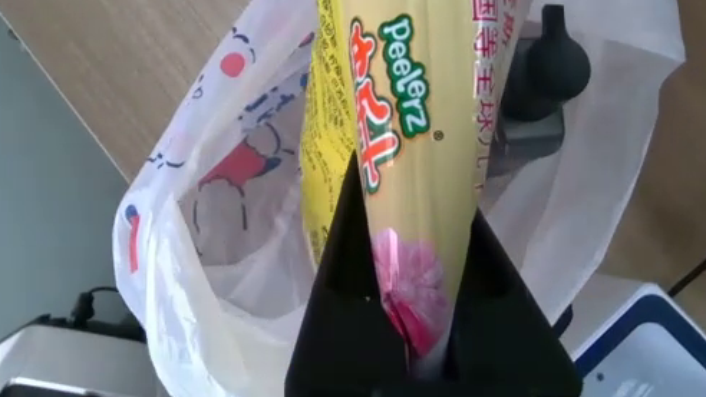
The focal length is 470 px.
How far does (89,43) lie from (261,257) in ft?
0.60

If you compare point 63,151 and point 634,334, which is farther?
point 63,151

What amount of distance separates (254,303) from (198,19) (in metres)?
0.19

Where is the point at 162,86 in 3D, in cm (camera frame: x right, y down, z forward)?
(-12.5, -7.3, 30.3)

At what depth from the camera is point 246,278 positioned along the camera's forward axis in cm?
31.2

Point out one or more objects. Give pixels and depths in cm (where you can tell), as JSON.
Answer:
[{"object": "white printed shopping bag", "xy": [208, 198]}, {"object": "white barcode scanner", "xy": [657, 370], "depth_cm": 26.6}, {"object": "yellow-green snack pack", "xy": [392, 55]}]

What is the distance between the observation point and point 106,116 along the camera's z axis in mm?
301

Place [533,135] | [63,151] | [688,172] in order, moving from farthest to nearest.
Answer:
[63,151], [688,172], [533,135]

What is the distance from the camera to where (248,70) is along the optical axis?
20.7cm

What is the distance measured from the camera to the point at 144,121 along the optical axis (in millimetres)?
301

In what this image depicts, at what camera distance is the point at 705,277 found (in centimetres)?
33.1

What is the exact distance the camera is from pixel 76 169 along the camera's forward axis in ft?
3.17

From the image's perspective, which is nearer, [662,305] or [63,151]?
[662,305]

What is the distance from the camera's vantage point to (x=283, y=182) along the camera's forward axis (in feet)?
1.06

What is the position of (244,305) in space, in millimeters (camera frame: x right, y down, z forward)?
(-71, 70, 307)

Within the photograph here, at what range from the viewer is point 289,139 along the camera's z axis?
323 millimetres

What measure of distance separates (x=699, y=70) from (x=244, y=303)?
0.36 meters

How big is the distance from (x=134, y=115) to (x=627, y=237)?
1.135ft
